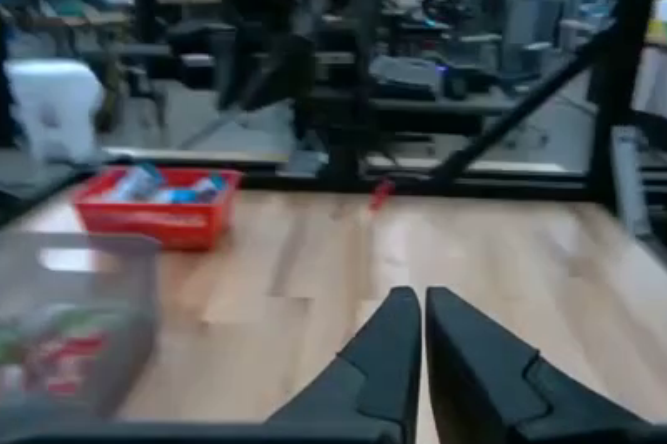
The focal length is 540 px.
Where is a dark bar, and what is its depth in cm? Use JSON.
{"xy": [444, 174], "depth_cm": 74.2}
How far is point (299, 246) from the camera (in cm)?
59.0
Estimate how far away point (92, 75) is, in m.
3.490
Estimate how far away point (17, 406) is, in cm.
31.2
